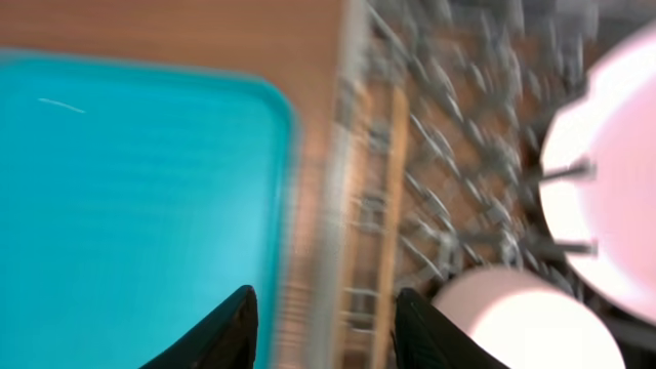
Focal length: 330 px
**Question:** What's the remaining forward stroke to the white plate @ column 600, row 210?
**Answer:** Only counting the approach direction, the white plate @ column 600, row 210 is forward of the fingertip plane by 14.2 cm.

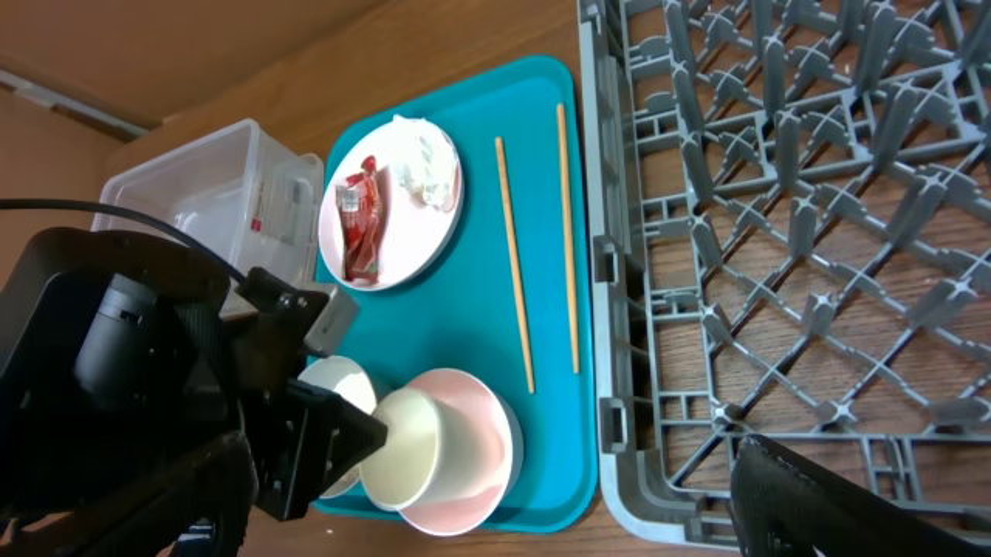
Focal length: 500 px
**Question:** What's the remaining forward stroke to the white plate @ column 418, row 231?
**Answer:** Only counting the approach direction, the white plate @ column 418, row 231 is forward of the fingertip plane by 40.2 cm.

